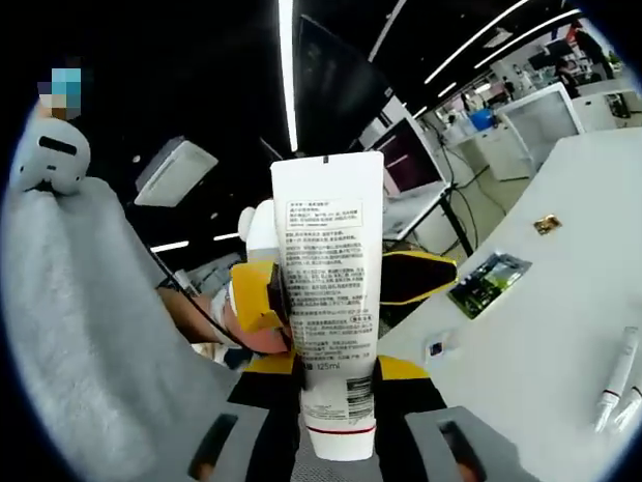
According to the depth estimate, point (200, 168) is 8.5 feet from the camera.
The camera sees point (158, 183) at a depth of 6.8 feet.
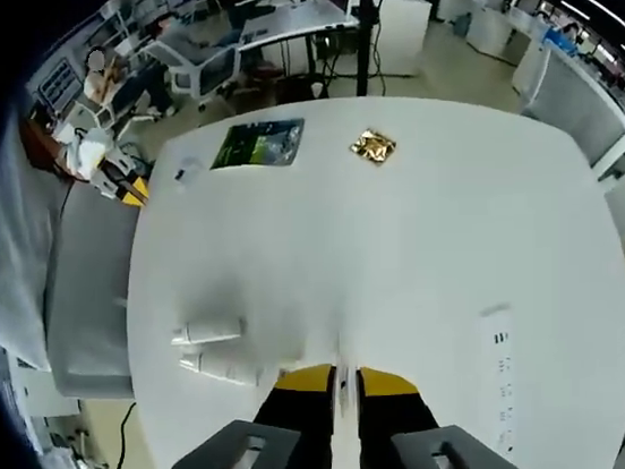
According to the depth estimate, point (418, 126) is 1.3 feet from the camera.
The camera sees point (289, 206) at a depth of 1.1 feet.
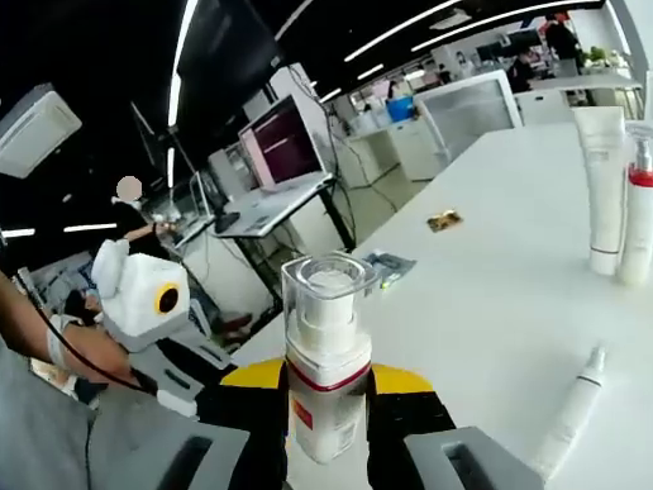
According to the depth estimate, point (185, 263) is 5.0 feet from the camera.
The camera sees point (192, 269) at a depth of 5.0 feet.
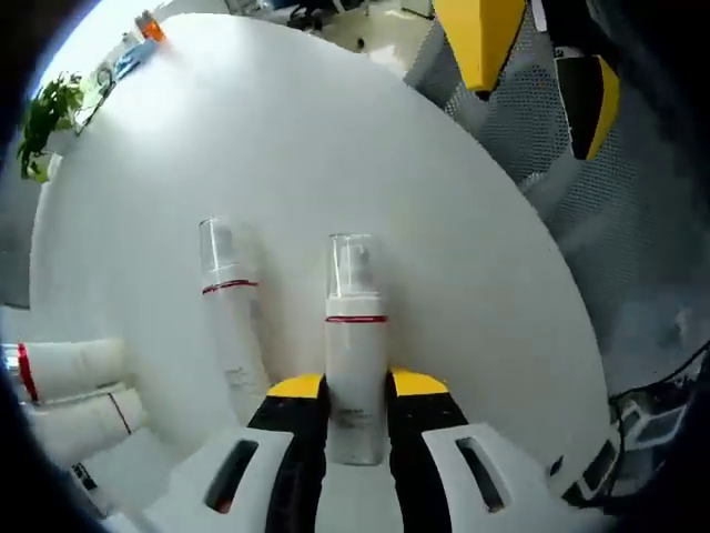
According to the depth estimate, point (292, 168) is 0.5 feet from the camera.
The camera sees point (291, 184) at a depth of 0.5 feet.
